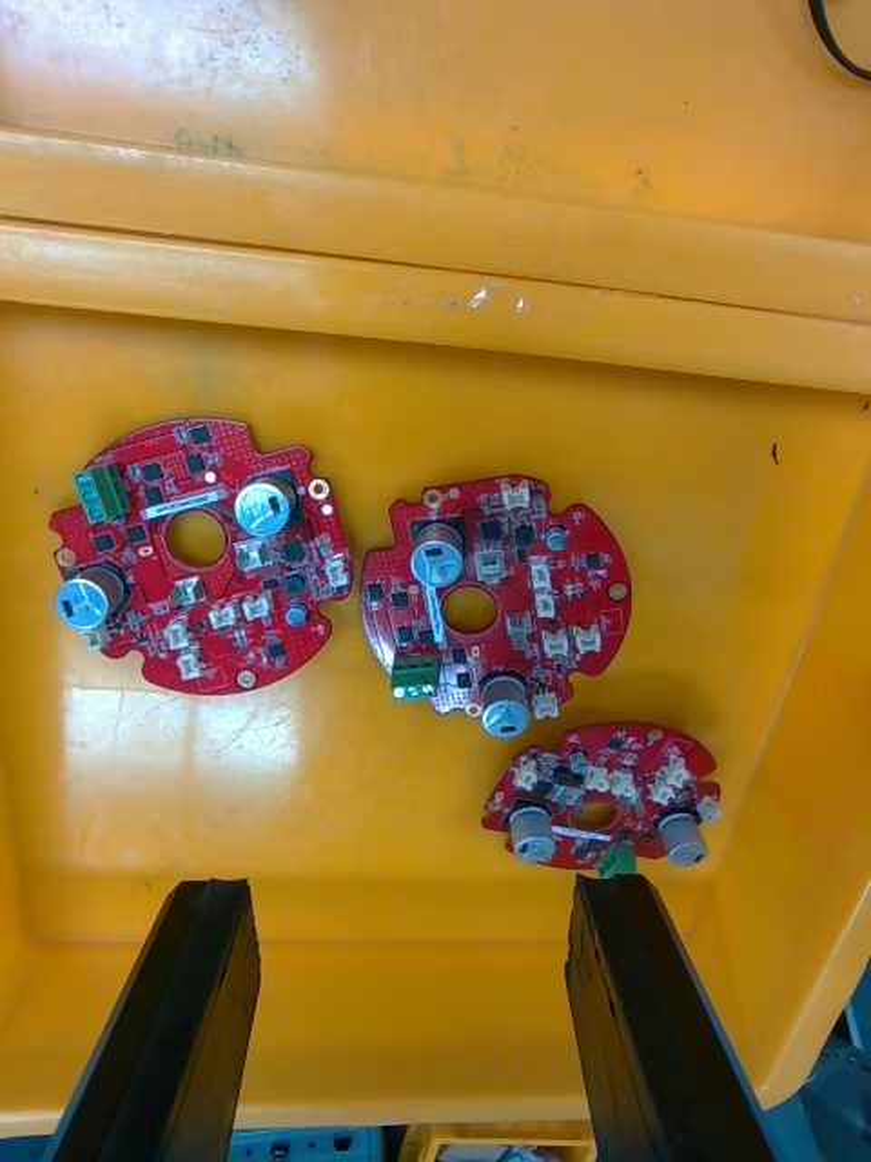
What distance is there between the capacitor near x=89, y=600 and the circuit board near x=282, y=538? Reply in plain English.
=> I'd say 61 millimetres.
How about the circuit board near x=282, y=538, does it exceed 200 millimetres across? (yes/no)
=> No.
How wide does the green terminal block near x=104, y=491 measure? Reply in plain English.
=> Probably around 13 millimetres.
